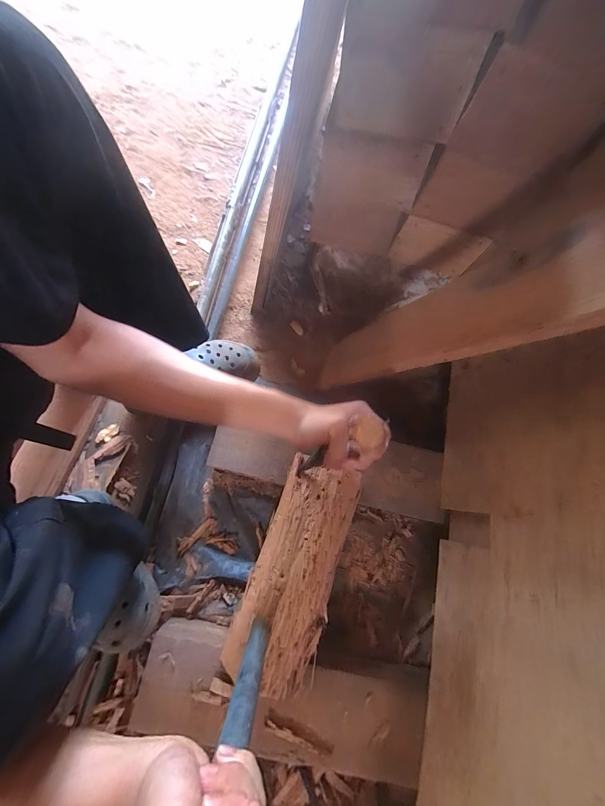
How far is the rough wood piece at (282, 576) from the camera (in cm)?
43.7
